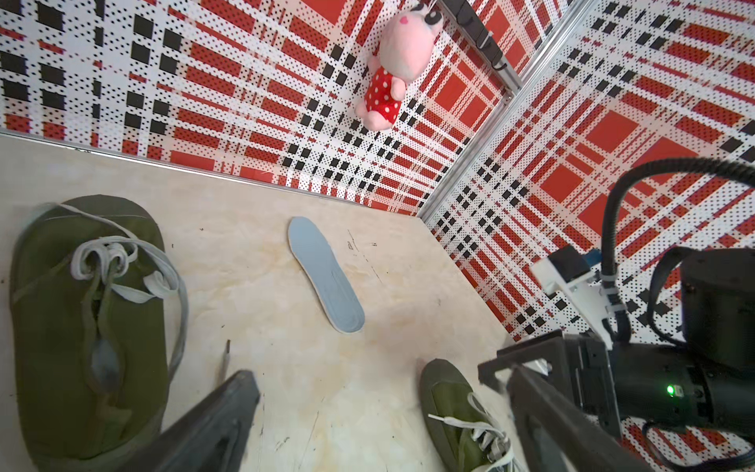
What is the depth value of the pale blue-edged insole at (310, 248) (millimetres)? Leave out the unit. 472
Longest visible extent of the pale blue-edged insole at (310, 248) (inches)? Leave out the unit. 9.1
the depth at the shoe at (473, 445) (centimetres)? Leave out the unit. 31.3
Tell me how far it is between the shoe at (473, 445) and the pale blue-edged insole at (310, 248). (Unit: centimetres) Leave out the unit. 35.2
